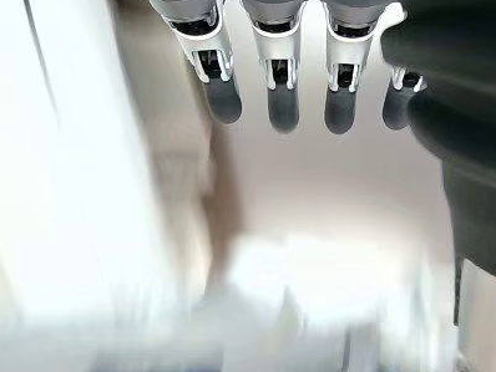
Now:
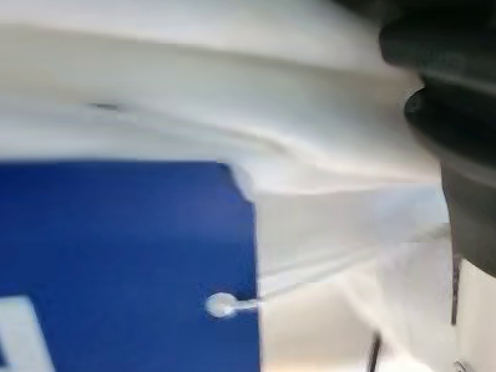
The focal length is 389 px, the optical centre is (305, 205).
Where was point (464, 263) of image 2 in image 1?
on the gripper
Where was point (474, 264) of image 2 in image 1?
on the gripper
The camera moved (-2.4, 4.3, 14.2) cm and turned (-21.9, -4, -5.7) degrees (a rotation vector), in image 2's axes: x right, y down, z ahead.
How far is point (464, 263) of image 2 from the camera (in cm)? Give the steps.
Same point in image 1: it moves with the camera, so can't triangulate
Estimated depth ≈ 8.6 cm
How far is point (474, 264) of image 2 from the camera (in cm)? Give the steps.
Same point in image 1: it moves with the camera, so can't triangulate
Estimated depth ≈ 8.2 cm
